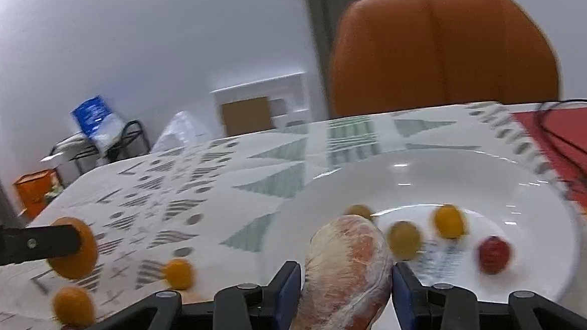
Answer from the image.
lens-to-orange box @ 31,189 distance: 178 cm
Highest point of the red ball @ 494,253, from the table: 3 cm
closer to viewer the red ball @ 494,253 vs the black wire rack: The red ball
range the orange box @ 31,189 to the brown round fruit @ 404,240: 258 cm
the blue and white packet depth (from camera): 159 cm
